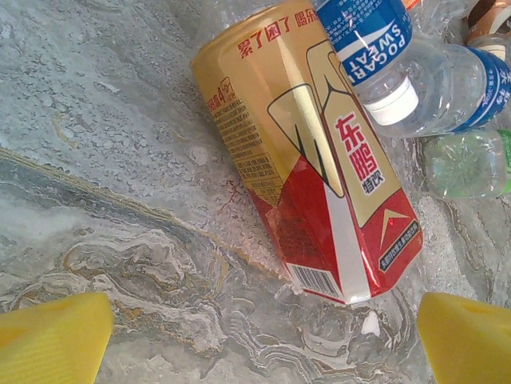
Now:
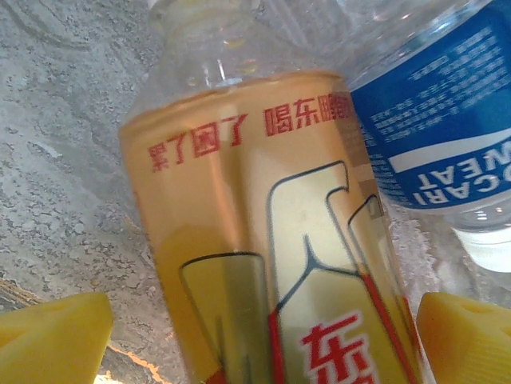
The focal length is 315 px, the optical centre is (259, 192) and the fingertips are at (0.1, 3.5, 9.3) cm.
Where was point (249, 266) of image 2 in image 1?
[305, 91]
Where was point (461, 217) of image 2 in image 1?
[369, 91]
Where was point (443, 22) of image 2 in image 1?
out of view
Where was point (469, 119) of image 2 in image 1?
[368, 24]
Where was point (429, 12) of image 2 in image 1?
out of view
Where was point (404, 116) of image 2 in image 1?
[337, 27]
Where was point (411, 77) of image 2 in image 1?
[338, 4]
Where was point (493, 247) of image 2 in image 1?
[384, 109]
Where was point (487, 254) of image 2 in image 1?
[381, 115]
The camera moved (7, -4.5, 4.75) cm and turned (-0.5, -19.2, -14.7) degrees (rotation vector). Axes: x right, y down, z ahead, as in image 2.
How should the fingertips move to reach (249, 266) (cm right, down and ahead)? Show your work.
Match in image 1: (305, 91)
Lens distortion: small
Without the rotation = (305, 91) rotated by (0.5, 19.2, 14.7) degrees = (452, 106)
Disparity in x = 452 - 249 = 203 px
Pixels from centre = 452 - 259 = 193 px
Depth = (focal length × move right - pixels from centre × move ahead) / disparity = (315 × 7 - 193 × 4.75) / 203 = (2205 - 916.75) / 203 = 1288.25 / 203 = 6.3 cm
Right of the camera = (x - centre x) × depth / focal length = (249 - 259) × 6.3 / 315 = -0.2 cm
Down from the camera = (y - centre y) × depth / focal length = (266 - 192) × 6.3 / 315 = 1.5 cm
Offset = (right, down, depth) - fingertips = (-0.2, 1.5, 6.3) - (0.1, 3.5, 9.3) = (-0.3, -2.0, -3.0) cm
Between the fingers? no
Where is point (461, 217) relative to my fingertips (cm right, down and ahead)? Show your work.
Match in image 1: (369, 91)
Lens distortion: small
Without the rotation = (369, 91) rotated by (0.5, 19.2, 14.7) degrees = (539, 119)
Disparity in y = 119 - 217 = -98 px
Pixels from centre = 119 - 192 = -73 px
Depth = (focal length × move down - pixels from centre × move ahead) / disparity = (315 × (-4.5) - (-73) × 4.75) / (-98) = (-1417.5 - (-346.75)) / (-98) = -1070.75 / (-98) = 10.9 cm
Right of the camera = (x - centre x) × depth / focal length = (461 - 259) × 10.9 / 315 = 7.0 cm
Down from the camera = (y - centre y) × depth / focal length = (217 - 192) × 10.9 / 315 = 0.9 cm
Offset = (right, down, depth) - fingertips = (7.0, 0.9, 10.9) - (0.1, 3.5, 9.3) = (6.9, -2.6, 1.6) cm
Between the fingers? no
